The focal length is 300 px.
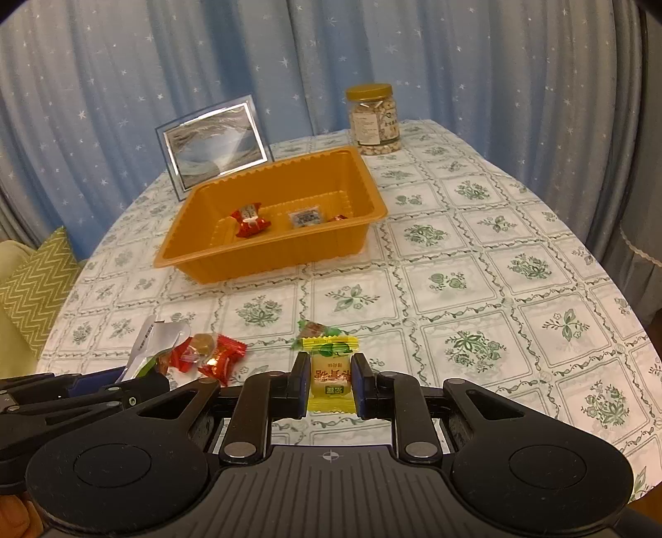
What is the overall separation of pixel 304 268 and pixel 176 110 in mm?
722

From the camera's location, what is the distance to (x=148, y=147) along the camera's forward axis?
0.77m

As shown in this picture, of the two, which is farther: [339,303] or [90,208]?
[90,208]

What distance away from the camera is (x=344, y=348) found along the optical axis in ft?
0.47

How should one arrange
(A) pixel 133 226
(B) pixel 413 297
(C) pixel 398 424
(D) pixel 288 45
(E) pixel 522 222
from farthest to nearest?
1. (D) pixel 288 45
2. (A) pixel 133 226
3. (E) pixel 522 222
4. (B) pixel 413 297
5. (C) pixel 398 424

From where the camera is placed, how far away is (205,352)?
0.28m

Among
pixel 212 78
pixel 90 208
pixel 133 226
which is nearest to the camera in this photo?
pixel 133 226

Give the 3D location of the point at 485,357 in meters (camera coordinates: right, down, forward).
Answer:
(0.128, 0.059, 0.229)

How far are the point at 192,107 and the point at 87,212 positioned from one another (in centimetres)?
63.1

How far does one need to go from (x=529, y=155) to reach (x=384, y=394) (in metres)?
1.02

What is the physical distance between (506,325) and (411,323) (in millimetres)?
90

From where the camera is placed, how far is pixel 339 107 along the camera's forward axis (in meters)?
0.76

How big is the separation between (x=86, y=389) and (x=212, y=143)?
0.55m

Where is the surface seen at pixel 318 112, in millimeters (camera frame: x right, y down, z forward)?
(-32, -470, 742)

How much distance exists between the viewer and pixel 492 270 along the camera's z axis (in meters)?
0.30

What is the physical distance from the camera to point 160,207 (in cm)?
59.8

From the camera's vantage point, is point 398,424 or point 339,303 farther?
point 339,303

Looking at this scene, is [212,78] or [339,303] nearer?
[339,303]

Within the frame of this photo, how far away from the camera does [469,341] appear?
245 mm

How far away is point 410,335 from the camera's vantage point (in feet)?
0.86

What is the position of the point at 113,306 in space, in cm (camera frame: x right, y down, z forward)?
(-32.1, 2.9, 37.6)

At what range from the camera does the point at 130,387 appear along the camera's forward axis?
5.57 inches

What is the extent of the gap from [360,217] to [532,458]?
0.28 meters
